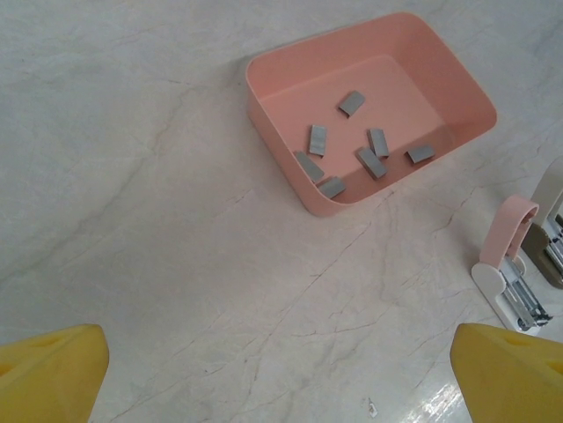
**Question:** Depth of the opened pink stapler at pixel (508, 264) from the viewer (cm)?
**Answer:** 25.4

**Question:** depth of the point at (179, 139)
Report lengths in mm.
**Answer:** 264

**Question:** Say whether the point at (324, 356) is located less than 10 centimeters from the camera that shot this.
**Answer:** Nope

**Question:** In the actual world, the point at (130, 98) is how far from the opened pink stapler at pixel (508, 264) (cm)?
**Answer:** 31.5

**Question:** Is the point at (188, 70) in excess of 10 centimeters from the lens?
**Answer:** Yep

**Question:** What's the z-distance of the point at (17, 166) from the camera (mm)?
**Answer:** 234

